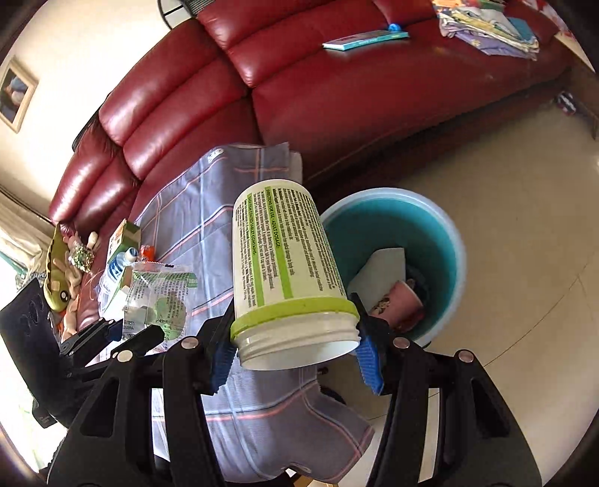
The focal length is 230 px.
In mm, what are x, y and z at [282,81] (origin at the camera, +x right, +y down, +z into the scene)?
(-46, -562, 667)

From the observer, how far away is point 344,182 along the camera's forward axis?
59.6 centimetres

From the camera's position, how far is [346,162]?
0.51 m

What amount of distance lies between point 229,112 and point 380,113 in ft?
1.99

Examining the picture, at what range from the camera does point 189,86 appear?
754 mm

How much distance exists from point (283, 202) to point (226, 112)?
2.869 ft

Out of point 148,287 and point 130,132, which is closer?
point 148,287

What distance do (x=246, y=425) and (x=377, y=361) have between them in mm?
241

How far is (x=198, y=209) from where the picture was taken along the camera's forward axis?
0.42 m

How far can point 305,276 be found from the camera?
0.09 m

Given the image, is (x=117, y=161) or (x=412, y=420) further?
(x=117, y=161)

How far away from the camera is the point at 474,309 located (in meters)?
0.50

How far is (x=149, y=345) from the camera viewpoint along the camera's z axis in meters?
0.15

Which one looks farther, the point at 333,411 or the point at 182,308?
the point at 333,411

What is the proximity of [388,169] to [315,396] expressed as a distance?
1.926 feet

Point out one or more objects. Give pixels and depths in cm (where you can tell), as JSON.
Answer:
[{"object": "white jar", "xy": [285, 262], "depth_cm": 9.0}, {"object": "pink cup", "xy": [401, 300], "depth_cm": 35.1}, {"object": "white sheet", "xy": [386, 270], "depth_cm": 43.3}, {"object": "water bottle", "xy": [120, 264]}, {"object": "green carton", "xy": [122, 238], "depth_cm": 45.2}]

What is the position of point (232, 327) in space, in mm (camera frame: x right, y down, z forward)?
(-26, 35, 87)

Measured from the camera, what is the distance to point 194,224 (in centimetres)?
40.6
